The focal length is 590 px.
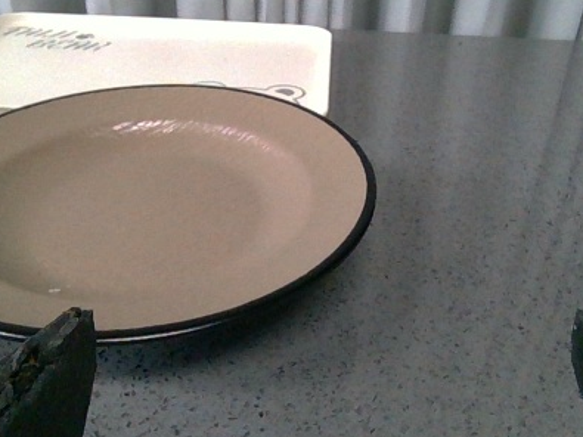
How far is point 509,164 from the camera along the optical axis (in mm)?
410

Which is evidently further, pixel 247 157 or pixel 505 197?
pixel 505 197

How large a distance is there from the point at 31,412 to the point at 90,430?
15.0 cm

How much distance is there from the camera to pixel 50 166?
32.1 centimetres

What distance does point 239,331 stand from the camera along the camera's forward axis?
25.9 cm

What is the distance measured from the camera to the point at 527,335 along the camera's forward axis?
0.265 meters

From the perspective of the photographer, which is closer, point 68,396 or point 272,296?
point 68,396

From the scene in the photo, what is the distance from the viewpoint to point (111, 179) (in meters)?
0.328

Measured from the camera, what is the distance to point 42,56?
1.906 feet

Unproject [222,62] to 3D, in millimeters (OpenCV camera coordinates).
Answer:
(-69, -154, 573)

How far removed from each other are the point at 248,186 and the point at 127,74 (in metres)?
0.282

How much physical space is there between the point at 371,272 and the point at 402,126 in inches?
7.74

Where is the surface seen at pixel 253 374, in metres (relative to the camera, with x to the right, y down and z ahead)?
(-0.016, 0.063, 0.239)

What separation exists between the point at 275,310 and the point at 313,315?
0.018 meters

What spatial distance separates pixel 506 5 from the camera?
694mm

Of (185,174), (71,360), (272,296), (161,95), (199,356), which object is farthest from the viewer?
(161,95)

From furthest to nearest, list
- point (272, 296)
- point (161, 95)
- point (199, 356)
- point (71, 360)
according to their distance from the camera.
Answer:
point (161, 95), point (199, 356), point (272, 296), point (71, 360)

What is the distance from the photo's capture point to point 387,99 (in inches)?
20.10

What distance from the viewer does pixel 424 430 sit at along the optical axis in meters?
0.220

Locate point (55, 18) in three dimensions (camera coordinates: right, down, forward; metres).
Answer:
(-0.283, -0.240, 0.684)

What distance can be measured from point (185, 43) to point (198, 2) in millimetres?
92

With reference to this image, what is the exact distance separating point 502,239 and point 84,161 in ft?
0.789
